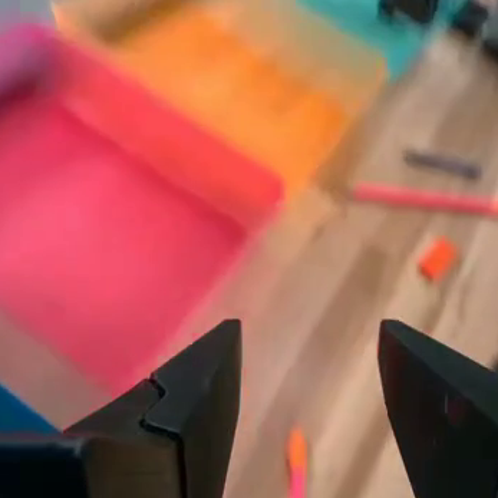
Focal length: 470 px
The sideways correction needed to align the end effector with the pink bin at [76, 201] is 17 cm left.
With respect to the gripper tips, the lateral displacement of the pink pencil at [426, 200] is 14 cm right.
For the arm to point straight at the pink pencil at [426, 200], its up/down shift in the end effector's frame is 4 cm down.
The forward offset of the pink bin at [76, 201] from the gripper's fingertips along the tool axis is 26 cm.
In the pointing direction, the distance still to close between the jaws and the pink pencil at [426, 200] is 35 cm.
